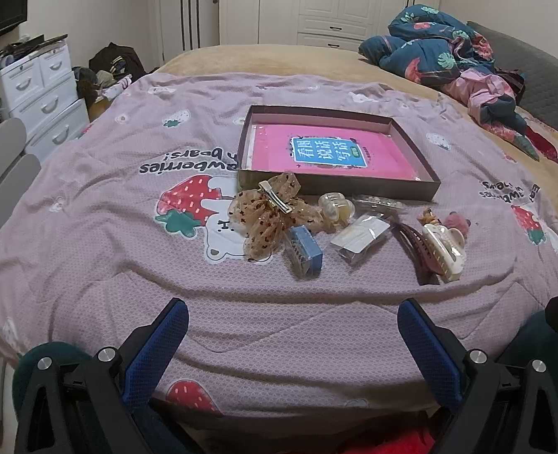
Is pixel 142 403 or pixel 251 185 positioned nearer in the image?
pixel 142 403

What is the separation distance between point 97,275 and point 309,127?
444 millimetres

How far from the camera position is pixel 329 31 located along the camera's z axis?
2052 millimetres

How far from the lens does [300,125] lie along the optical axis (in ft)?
1.60

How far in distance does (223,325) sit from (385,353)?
0.15 metres

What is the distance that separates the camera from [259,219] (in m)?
0.27

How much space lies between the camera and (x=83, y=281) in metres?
0.23

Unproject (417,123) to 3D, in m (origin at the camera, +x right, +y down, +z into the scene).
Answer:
(0.346, -0.264, 0.539)

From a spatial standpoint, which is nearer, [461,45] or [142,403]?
[142,403]

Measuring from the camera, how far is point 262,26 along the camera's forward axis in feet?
6.60

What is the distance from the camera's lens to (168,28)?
7.410ft

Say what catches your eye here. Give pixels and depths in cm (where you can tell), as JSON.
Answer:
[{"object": "tan dotted bow clip", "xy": [269, 212], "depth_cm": 27.3}, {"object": "maroon clip", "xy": [412, 243], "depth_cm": 27.5}, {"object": "shallow brown box", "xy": [423, 161], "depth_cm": 38.1}, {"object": "clear packet", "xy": [360, 235]}]

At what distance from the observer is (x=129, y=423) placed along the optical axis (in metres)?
0.04

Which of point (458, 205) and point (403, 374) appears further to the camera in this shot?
point (458, 205)

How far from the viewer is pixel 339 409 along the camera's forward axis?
7.33 inches

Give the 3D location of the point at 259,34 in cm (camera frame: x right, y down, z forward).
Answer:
(-22.1, -196.5, 207.4)

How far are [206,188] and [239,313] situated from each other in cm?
19.1

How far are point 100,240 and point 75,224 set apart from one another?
0.224 ft
